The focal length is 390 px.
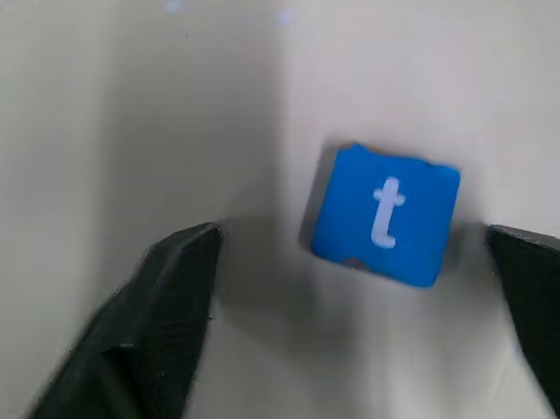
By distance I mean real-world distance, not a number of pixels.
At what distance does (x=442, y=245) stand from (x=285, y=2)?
0.095 m

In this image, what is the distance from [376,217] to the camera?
0.101m

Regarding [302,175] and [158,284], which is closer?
[158,284]

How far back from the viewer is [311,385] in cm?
10.0

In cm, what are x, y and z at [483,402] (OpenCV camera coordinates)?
(5.3, 5.1, 9.9)

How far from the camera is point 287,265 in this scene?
4.27 inches

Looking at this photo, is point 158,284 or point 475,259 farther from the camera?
point 475,259

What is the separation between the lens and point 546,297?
0.247 ft

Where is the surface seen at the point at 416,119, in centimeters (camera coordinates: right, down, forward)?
(4.3, -2.8, 12.0)

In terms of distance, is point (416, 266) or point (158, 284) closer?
point (158, 284)

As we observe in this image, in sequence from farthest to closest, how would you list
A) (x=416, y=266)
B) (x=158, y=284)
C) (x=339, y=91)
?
(x=339, y=91)
(x=416, y=266)
(x=158, y=284)

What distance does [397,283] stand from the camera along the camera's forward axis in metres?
0.106

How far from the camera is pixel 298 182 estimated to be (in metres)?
0.116

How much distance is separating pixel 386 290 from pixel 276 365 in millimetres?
36

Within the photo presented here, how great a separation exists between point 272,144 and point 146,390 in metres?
0.078

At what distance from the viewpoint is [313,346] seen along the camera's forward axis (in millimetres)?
103

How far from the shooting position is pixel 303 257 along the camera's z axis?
10.9 cm

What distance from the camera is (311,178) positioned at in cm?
11.6

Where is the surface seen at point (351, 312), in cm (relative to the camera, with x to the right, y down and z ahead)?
(1.9, 2.8, 10.5)

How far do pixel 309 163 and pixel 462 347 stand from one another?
67 mm

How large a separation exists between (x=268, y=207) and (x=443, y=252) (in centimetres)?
4.9

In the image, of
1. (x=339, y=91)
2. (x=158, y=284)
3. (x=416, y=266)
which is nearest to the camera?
(x=158, y=284)

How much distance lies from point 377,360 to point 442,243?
0.035 metres
